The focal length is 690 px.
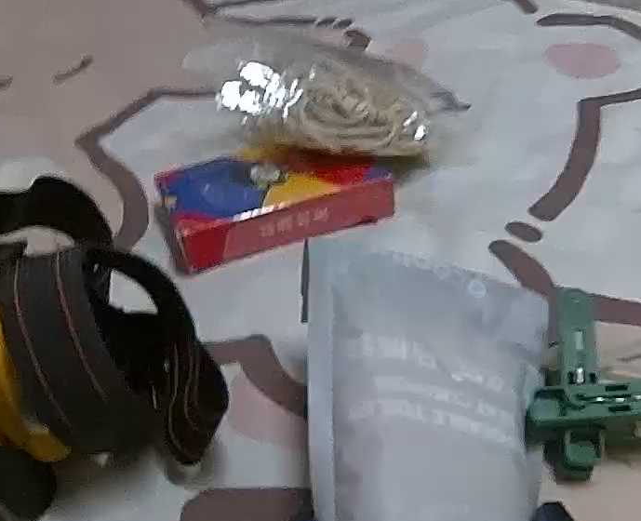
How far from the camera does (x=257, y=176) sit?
0.946 ft

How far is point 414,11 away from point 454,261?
247 millimetres

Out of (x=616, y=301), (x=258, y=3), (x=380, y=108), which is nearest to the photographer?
(x=616, y=301)

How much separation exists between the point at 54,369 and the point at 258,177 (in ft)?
0.504

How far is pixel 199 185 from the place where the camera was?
0.288 metres

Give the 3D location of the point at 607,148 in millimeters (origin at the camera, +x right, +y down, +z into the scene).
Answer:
(130, -54, 297)

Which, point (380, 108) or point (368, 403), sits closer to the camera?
point (368, 403)

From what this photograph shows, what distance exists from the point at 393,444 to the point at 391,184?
169 millimetres

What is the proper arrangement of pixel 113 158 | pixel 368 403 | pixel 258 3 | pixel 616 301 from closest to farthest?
pixel 368 403
pixel 616 301
pixel 113 158
pixel 258 3

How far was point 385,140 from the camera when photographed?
0.284 meters

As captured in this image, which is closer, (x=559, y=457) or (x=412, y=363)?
(x=412, y=363)

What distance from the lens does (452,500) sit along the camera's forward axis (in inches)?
4.70

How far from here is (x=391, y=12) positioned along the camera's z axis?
0.437 metres

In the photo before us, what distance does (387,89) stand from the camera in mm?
297

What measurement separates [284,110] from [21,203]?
119 mm

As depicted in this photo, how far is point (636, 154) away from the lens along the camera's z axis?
0.954 ft

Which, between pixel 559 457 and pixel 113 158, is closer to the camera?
pixel 559 457

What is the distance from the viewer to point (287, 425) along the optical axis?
192 mm

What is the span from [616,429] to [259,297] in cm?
13.2

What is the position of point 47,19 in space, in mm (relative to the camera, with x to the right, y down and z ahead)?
(-217, -191, 490)

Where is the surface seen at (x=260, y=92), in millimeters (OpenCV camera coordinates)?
(-26, -70, 284)

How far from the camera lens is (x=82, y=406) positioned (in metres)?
0.152

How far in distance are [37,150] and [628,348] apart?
31.0 cm
